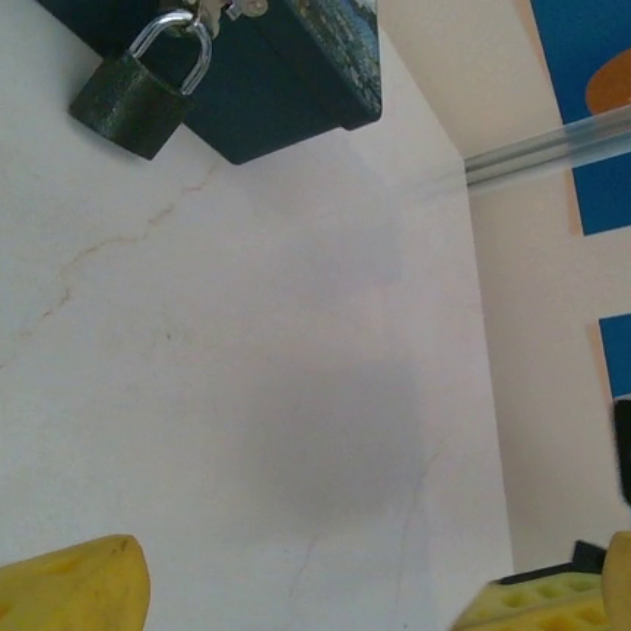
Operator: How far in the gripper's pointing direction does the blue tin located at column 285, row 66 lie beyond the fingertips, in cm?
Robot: about 16.7 cm
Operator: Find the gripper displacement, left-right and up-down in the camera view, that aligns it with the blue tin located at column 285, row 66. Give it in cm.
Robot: left by 3.3 cm and up by 7.1 cm
